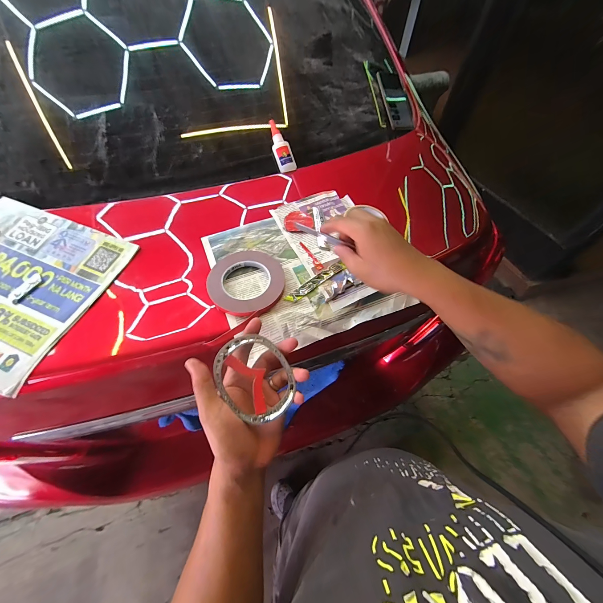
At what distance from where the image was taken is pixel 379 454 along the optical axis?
0.40m

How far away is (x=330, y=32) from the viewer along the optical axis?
2.226 ft

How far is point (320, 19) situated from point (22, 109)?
0.73 m

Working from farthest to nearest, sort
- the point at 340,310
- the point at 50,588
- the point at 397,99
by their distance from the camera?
the point at 50,588, the point at 397,99, the point at 340,310

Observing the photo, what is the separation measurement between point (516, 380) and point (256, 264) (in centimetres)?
40.6

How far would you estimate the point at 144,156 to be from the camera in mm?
555

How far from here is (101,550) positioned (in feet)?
3.76

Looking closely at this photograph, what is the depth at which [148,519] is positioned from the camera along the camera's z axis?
1.14 metres

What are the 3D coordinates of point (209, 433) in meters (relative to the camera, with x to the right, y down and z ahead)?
(-0.097, 0.138, 0.273)

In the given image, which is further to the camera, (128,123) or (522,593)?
(128,123)

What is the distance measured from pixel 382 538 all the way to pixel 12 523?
1.82 m

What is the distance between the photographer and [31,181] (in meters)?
0.53

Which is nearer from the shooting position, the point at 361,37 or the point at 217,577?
the point at 217,577

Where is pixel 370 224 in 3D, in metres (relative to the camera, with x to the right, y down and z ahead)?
(0.087, -0.097, 0.327)

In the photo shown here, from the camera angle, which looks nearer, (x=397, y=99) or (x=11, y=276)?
(x=11, y=276)

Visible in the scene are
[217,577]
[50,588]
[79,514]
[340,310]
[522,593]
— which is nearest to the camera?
[522,593]

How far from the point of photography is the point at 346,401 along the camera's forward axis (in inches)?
51.84

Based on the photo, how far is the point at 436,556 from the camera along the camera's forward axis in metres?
0.23

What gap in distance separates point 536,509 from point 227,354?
1762 millimetres

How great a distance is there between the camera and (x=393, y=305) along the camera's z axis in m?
0.44

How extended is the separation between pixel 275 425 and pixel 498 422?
1.55m

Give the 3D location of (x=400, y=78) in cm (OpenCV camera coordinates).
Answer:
(28.8, -64.8, 75.6)

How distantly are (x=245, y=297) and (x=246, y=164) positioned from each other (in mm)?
344
